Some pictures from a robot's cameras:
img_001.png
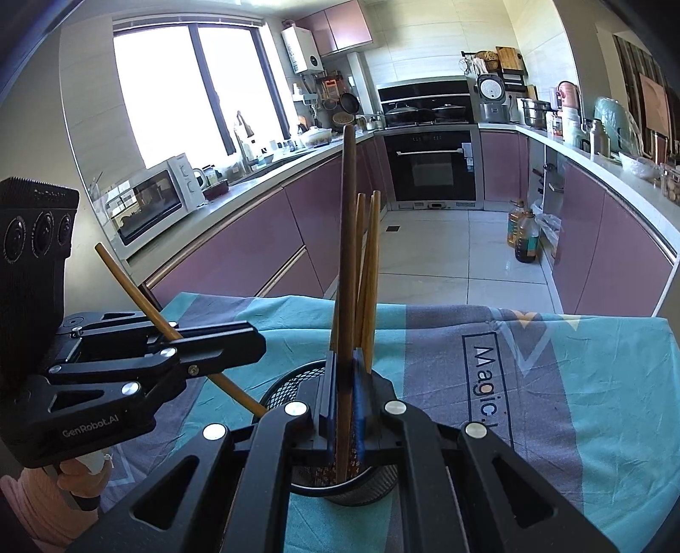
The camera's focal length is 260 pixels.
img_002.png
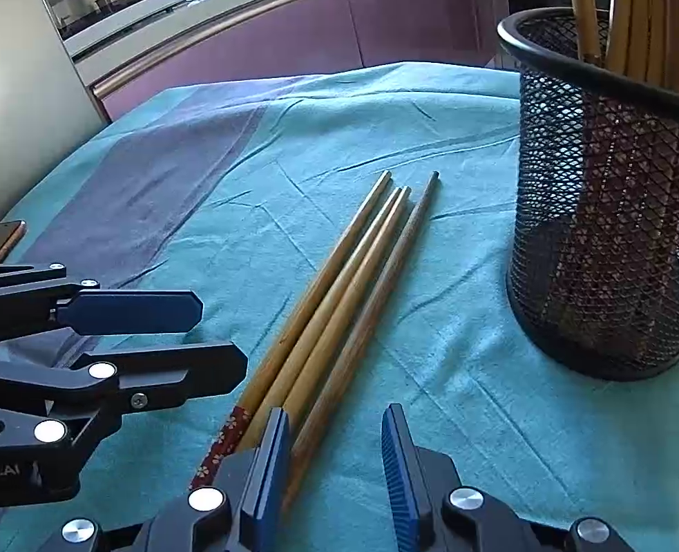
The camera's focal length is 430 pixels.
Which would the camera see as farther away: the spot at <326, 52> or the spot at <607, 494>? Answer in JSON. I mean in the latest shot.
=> {"value": "spot at <326, 52>"}
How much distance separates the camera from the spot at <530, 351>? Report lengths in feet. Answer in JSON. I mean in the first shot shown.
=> {"value_ft": 0.7}
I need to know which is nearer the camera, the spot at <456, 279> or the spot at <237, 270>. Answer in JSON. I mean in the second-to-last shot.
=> {"value": "spot at <237, 270>"}
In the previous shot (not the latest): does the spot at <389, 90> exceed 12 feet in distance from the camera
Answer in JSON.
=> {"value": false}
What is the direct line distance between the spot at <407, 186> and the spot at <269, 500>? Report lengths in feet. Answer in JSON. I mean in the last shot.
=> {"value_ft": 0.5}
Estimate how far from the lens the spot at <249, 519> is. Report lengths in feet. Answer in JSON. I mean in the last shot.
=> {"value_ft": 0.2}
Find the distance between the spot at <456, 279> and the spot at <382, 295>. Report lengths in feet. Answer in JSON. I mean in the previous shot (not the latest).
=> {"value_ft": 1.4}
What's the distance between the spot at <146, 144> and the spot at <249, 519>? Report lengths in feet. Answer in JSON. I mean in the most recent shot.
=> {"value_ft": 1.1}
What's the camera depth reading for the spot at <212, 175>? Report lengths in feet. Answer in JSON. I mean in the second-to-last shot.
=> {"value_ft": 4.1}
